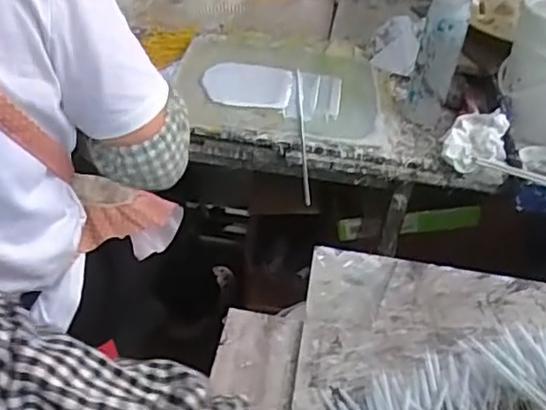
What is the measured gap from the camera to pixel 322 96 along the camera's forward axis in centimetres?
98.0

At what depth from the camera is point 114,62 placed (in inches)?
22.58

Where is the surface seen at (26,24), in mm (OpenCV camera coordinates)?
(-199, -145, 509)

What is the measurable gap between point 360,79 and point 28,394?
2.810 ft

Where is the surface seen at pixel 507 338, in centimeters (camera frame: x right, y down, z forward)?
(19.2, 10.9, 50.2)

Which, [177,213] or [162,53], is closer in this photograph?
[177,213]

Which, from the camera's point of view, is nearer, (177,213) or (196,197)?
(177,213)

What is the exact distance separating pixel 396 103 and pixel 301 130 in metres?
0.194

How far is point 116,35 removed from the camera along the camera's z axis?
568 mm

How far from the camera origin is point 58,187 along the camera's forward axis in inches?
24.68

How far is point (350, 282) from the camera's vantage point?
0.663 m

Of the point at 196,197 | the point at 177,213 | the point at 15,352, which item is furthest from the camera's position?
the point at 196,197

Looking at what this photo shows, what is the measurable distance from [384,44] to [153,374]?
0.864 m

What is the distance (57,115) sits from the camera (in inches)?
22.58

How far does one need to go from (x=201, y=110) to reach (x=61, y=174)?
0.322m

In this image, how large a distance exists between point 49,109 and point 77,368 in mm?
286

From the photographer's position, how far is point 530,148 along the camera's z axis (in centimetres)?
89.4

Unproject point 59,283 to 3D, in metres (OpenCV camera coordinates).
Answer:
(-0.234, 0.086, 0.671)

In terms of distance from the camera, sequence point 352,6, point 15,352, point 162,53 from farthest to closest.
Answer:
point 352,6 > point 162,53 > point 15,352

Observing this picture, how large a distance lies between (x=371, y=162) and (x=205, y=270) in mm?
856

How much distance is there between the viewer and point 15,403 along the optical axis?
1.084ft

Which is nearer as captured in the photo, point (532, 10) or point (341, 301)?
point (341, 301)

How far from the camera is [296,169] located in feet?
3.001
